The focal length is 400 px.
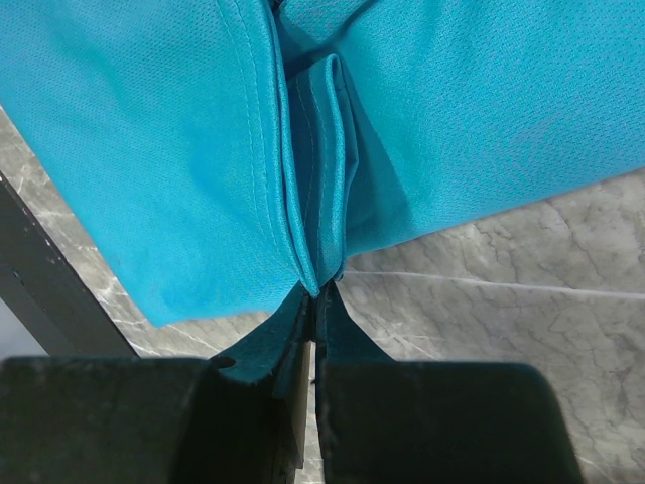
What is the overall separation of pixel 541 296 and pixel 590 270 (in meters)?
0.02

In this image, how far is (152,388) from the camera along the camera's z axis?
32 millimetres

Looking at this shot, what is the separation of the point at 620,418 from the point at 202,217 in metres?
0.20

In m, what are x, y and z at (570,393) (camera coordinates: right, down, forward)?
(0.105, 0.067, 0.171)

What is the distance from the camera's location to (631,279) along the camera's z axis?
0.463 ft

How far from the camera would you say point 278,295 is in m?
0.17

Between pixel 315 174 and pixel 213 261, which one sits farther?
pixel 213 261

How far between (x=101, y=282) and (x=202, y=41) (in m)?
0.21

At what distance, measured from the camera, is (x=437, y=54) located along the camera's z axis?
122 mm

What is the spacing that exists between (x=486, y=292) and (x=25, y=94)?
22.9 centimetres

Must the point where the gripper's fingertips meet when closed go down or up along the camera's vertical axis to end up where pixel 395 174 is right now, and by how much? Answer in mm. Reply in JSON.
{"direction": "up", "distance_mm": 43}

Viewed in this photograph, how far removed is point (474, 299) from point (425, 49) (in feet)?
0.34

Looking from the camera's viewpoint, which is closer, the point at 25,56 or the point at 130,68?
the point at 130,68

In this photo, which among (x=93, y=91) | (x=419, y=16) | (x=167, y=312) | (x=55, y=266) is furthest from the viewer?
(x=55, y=266)

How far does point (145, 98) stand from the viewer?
0.520 feet

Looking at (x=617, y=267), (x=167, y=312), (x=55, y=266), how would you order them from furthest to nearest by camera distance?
(x=55, y=266) → (x=167, y=312) → (x=617, y=267)

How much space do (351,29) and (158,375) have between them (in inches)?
4.87

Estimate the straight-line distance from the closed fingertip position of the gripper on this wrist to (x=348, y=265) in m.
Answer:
0.04

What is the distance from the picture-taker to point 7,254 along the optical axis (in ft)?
1.00

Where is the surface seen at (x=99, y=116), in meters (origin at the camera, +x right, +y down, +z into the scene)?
(-0.103, -0.055, 0.174)

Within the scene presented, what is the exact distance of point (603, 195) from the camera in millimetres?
133

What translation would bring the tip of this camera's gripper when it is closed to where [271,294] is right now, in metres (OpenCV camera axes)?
(-0.020, 0.005, 0.019)

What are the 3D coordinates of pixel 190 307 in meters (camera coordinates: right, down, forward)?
(-0.075, 0.036, 0.212)

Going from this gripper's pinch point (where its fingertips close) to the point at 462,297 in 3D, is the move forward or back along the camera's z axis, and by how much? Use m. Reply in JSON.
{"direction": "forward", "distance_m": 0.022}

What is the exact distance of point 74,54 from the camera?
162 millimetres

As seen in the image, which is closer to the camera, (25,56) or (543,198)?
(543,198)

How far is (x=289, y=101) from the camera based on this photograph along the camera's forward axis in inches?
5.36
